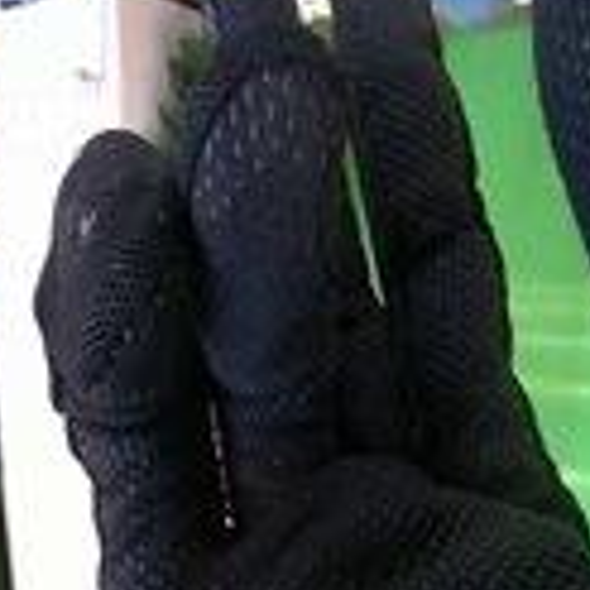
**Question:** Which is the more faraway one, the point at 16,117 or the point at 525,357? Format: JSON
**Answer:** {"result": "point at 16,117"}

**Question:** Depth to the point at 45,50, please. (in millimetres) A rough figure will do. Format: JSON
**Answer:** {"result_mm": 3118}

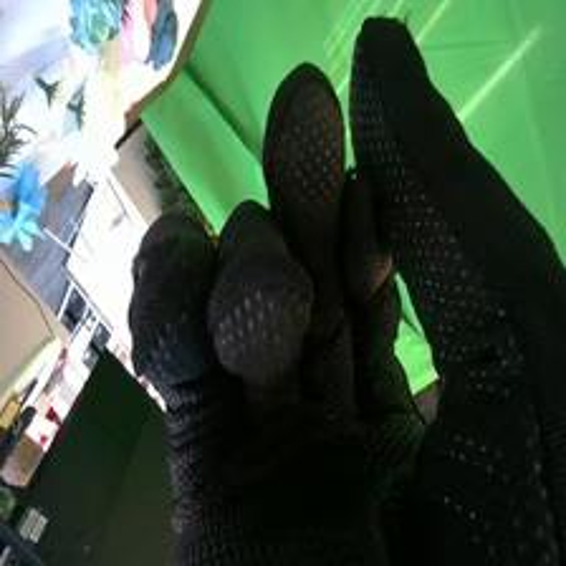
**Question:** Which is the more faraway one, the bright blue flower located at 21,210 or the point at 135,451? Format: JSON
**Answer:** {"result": "point at 135,451"}

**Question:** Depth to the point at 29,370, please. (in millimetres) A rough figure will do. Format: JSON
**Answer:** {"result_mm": 591}

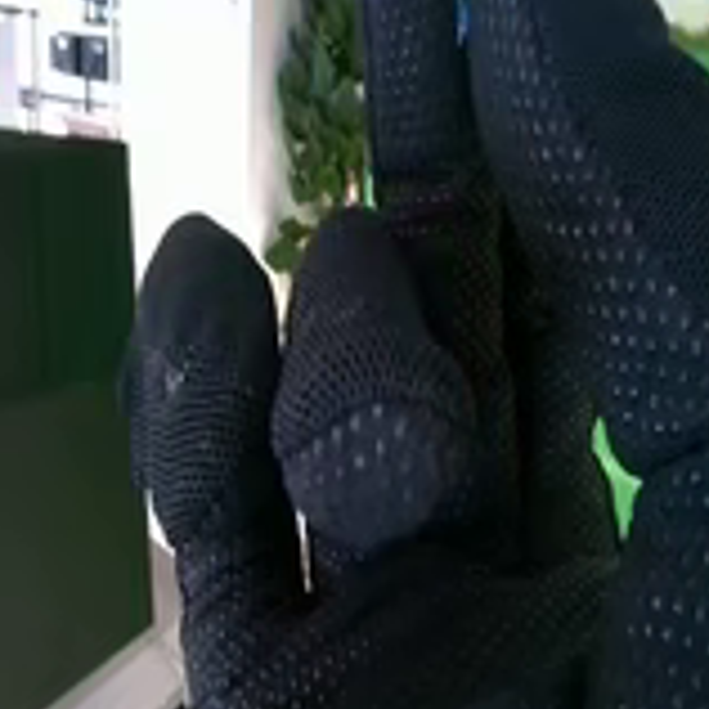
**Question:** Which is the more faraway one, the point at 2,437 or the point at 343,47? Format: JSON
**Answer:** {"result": "point at 343,47"}

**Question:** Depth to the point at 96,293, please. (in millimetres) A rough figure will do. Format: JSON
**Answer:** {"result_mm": 599}

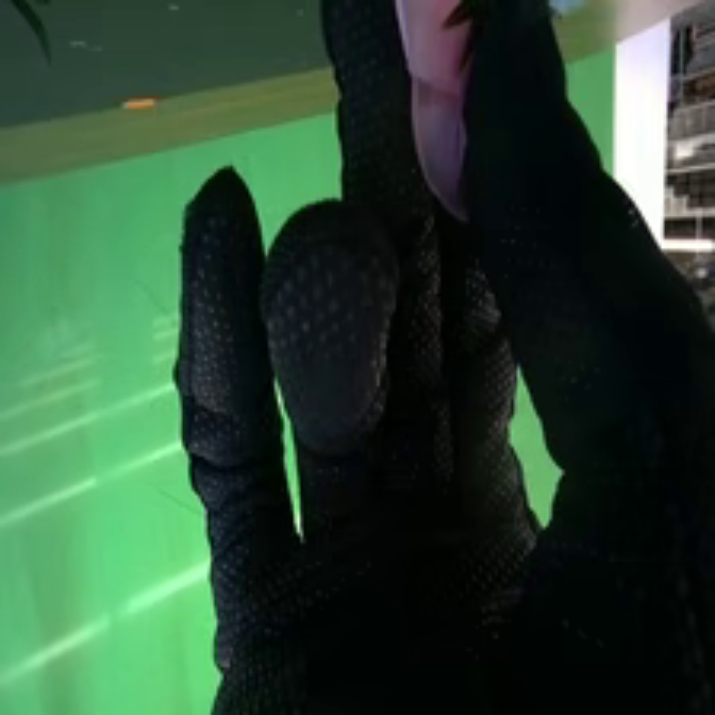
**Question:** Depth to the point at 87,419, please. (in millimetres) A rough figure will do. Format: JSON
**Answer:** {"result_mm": 703}

